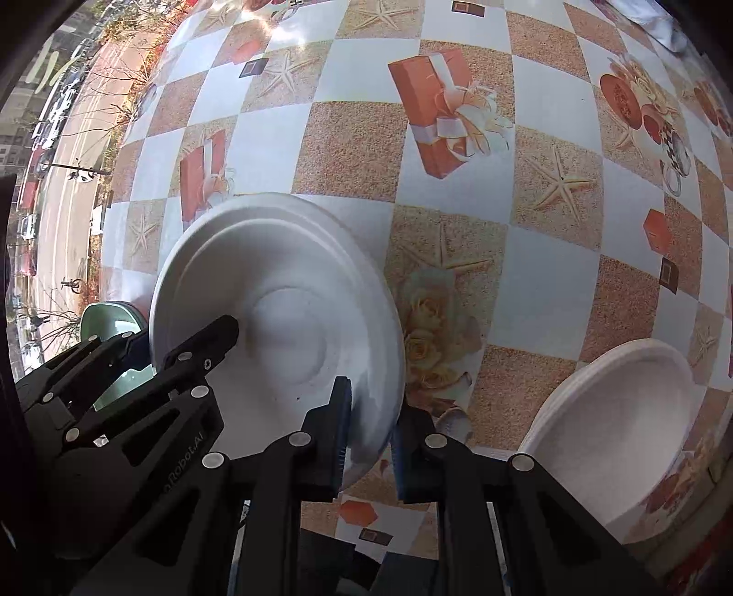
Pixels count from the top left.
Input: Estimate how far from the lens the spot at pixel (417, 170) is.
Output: 5.2 in from the camera.
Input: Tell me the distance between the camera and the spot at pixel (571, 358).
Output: It's roughly 5.1 in from the lens.
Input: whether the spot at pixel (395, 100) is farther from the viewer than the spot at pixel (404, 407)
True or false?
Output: True.
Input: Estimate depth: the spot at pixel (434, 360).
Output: 5.7 in from the camera.
